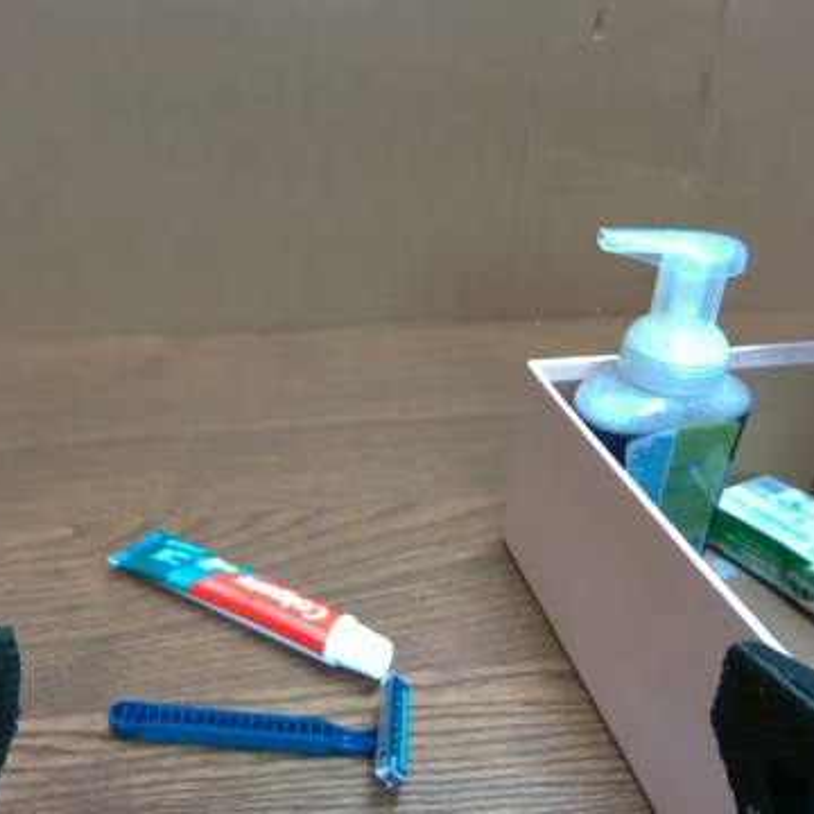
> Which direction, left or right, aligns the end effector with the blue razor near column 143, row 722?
left
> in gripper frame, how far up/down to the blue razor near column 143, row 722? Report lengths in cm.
down: 15.3
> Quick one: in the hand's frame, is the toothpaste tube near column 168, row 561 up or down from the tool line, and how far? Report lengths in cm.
down: 14.6
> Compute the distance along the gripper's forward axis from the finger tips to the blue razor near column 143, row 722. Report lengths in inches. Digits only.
4.8
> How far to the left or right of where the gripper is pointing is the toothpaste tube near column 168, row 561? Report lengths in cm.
left: 9.2
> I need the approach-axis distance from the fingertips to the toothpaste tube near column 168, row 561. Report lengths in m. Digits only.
0.209
